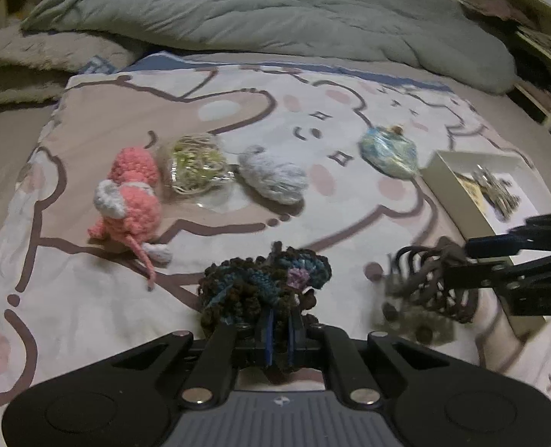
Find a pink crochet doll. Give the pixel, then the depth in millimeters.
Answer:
[130, 193], 209 millimeters

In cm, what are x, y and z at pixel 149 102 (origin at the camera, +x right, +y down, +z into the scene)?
(-19.4, -19.1, 38.3)

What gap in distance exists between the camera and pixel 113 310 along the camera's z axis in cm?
19.8

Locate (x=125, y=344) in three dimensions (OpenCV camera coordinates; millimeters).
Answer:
(-118, 92, 184)

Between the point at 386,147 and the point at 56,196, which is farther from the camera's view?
the point at 386,147

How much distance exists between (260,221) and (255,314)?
157mm

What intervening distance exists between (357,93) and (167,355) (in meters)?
0.554

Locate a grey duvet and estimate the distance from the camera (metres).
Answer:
[261, 11], 0.573 metres

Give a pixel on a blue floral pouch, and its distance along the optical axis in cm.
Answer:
(390, 149), 35.9 cm

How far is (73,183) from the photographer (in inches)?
10.70

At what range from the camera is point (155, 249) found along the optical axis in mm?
231

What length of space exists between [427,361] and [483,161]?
19.18 inches

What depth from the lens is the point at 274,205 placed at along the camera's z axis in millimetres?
300

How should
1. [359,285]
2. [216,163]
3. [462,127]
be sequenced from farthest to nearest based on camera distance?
[462,127], [216,163], [359,285]

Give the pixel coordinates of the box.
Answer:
[453, 188]

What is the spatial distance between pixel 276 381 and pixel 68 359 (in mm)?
168

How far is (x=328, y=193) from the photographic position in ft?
1.055

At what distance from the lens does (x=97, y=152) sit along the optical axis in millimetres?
308

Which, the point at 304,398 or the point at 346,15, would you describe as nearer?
the point at 304,398

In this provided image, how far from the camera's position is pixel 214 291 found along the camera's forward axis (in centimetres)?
15.9

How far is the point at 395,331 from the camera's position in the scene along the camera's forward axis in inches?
8.95
